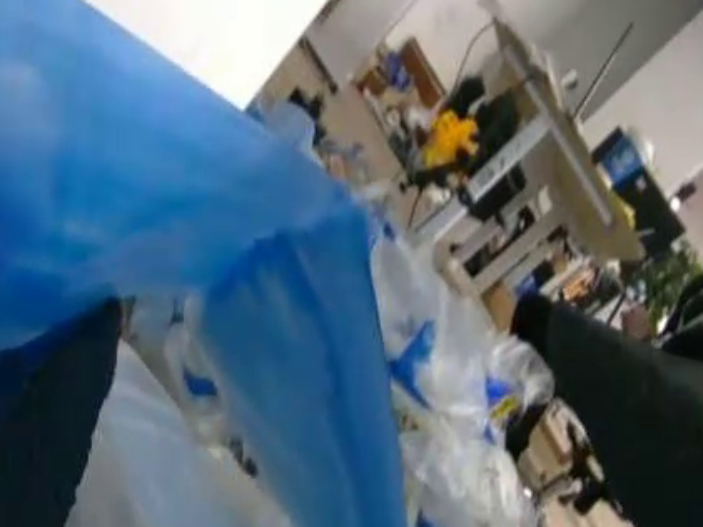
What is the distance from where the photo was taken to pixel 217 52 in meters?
0.510

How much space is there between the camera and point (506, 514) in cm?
98.1

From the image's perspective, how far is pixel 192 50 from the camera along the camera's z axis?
48.5cm

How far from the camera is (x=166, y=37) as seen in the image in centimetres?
45.4

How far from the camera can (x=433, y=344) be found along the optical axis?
3.062ft
